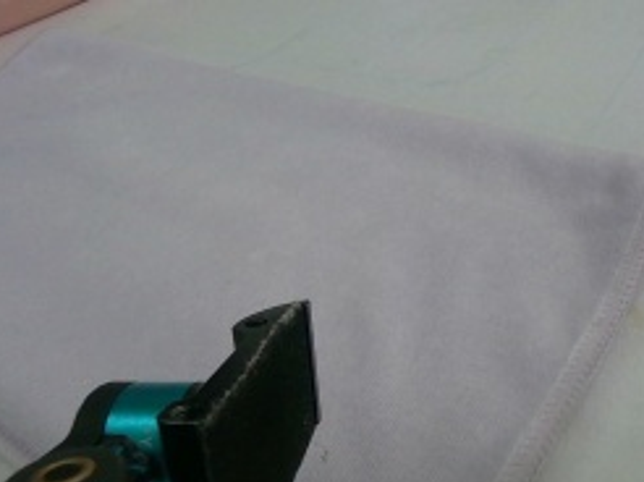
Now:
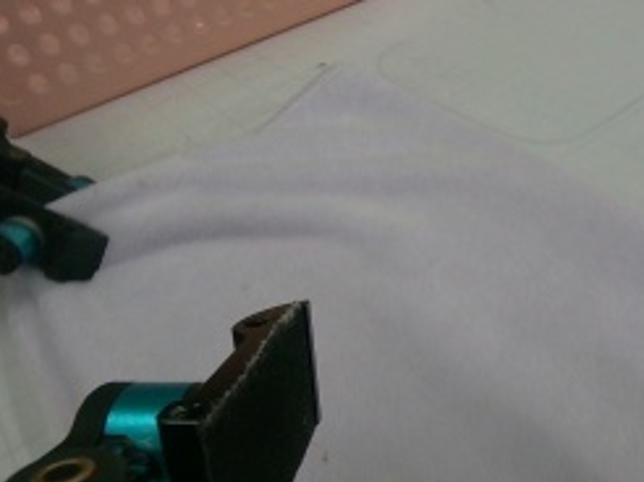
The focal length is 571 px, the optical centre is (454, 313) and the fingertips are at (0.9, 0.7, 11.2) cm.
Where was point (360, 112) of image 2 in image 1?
[75, 60]
